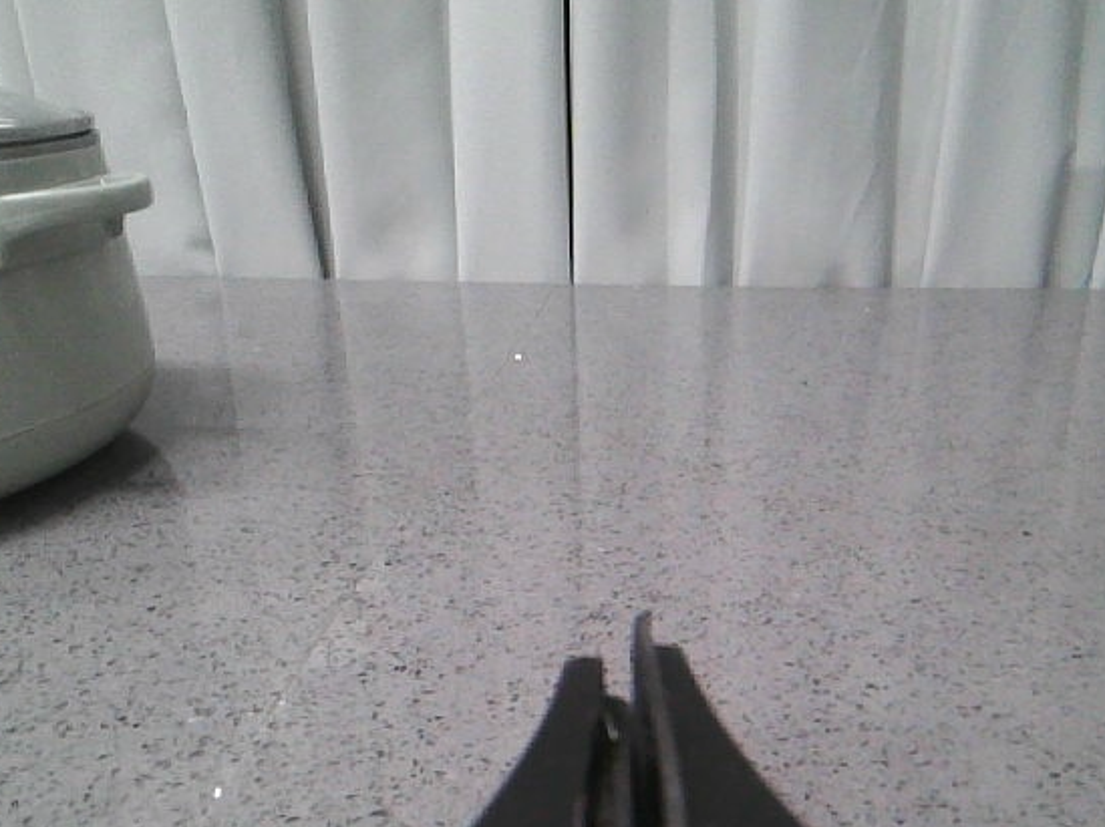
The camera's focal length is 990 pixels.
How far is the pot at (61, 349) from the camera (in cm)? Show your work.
Physical size ~ 14.1 cm
Edge pixels: (61, 109), (61, 467)
Size in pixels = 467 - 109 = 358 px
Depth = focal length * physical size / size in pixels = 990 * 14.1 / 358 = 39.0 cm
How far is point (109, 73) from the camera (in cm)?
73.5
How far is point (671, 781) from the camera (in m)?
0.08
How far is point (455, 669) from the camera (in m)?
0.29
